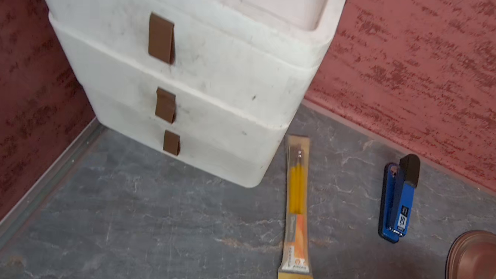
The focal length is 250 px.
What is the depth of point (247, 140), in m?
0.302
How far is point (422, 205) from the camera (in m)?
0.493
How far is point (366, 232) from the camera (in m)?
0.429
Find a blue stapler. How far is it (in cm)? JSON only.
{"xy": [400, 173], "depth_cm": 45.7}
